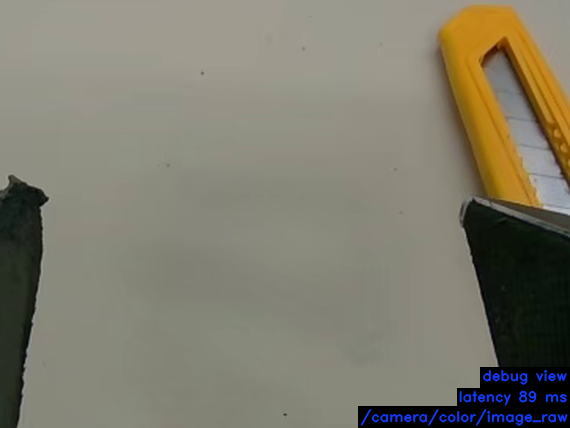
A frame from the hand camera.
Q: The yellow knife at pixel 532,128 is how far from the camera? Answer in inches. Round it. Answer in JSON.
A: {"estimate_in": 8}
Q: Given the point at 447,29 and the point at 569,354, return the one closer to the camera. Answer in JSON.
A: {"estimate": "point at 569,354"}
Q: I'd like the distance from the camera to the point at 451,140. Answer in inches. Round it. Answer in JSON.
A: {"estimate_in": 8}
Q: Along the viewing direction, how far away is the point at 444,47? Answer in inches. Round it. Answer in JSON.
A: {"estimate_in": 8}
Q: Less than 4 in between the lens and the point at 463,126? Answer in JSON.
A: {"estimate": false}
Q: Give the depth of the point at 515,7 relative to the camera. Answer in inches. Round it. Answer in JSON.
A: {"estimate_in": 9}
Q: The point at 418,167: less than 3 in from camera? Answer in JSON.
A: {"estimate": false}
